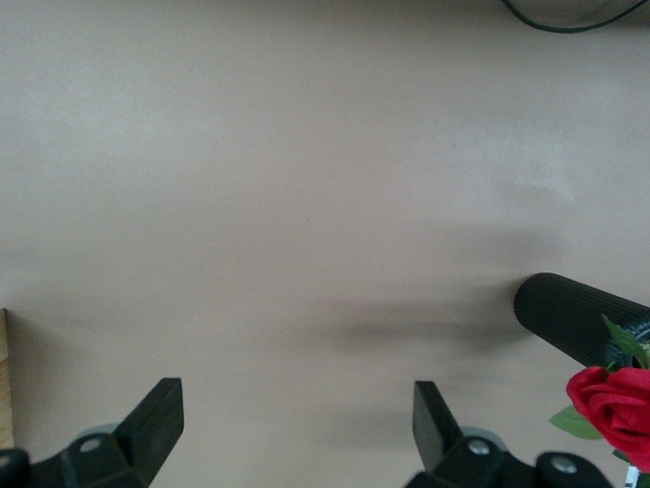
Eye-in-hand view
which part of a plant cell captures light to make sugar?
the chloroplast
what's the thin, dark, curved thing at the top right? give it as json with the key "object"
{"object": "cable"}
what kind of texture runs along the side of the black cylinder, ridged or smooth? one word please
ridged
Which one is more distant from the lens: pixel (580, 340) or the red rose @ (613, 402)?
Pixel (580, 340).
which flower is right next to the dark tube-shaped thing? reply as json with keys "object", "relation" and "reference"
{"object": "red rose", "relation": "next to", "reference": "black cylinder"}
is pixel (417, 345) closer than 1000 millimetres to the camera
Write 1 for yes and 0 for no.
1
